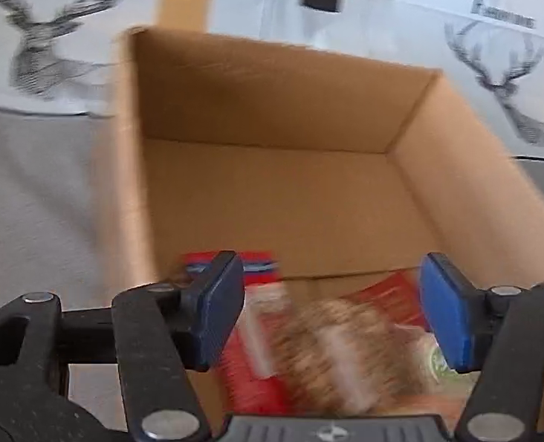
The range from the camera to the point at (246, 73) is 41 cm.
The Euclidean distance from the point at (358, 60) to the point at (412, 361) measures 24 cm.
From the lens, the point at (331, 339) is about 32 cm away.
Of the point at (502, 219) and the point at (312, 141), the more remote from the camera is the point at (312, 141).
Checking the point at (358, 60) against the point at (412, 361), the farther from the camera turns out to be the point at (358, 60).
